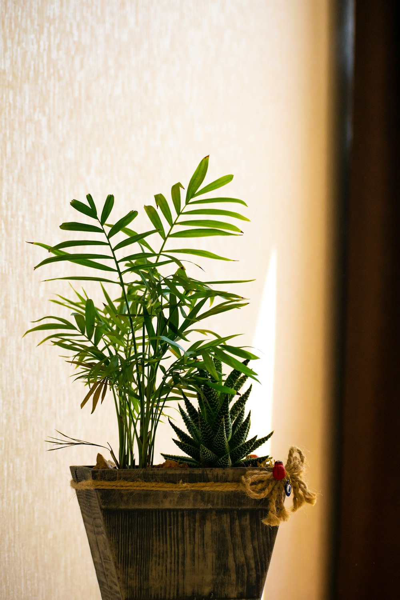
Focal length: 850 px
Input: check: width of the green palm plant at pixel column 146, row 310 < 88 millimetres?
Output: Nope
